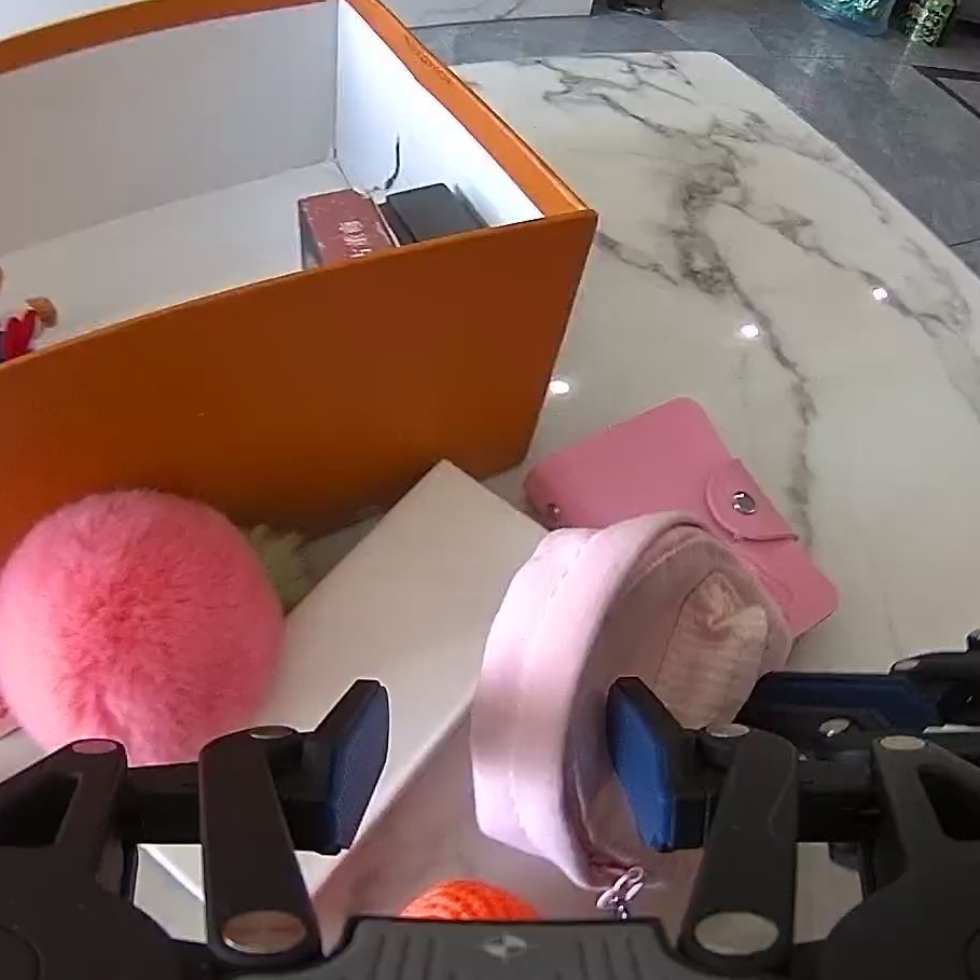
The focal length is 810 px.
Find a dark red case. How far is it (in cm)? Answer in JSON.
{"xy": [348, 230], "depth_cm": 23.4}
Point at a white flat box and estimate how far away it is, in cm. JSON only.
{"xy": [413, 585], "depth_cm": 24.1}
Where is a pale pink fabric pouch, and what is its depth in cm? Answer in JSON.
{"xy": [607, 606], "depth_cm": 14.3}
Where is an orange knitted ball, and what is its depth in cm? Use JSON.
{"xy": [467, 902], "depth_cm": 17.6}
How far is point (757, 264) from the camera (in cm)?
40.4
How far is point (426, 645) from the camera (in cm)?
23.1
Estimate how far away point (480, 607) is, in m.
0.240
